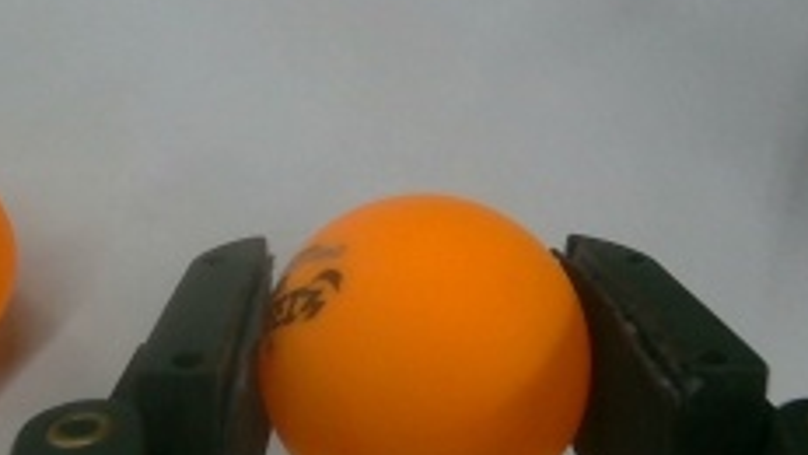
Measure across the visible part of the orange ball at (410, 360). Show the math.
Physical size ≈ 3.4 cm
Endpoints: (260, 360), (589, 360)
Apparent size = 589 − 260 = 329 px
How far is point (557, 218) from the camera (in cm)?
19.9
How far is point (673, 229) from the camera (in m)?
0.207
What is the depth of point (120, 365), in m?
0.150
